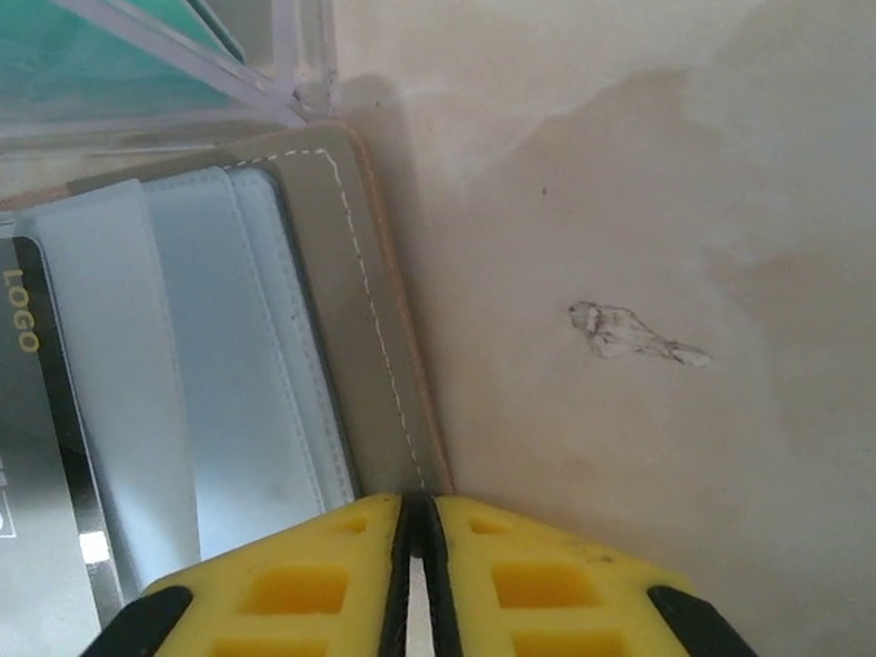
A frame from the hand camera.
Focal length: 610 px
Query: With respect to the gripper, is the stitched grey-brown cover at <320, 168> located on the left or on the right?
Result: left
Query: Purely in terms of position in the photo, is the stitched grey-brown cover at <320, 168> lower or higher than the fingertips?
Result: Higher.
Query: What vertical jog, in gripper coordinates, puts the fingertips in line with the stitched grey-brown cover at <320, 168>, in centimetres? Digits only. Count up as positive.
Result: 5
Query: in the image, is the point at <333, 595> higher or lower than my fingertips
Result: Lower.
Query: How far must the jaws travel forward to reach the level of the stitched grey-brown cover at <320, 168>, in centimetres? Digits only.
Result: 1
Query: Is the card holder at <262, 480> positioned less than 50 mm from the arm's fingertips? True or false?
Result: True.
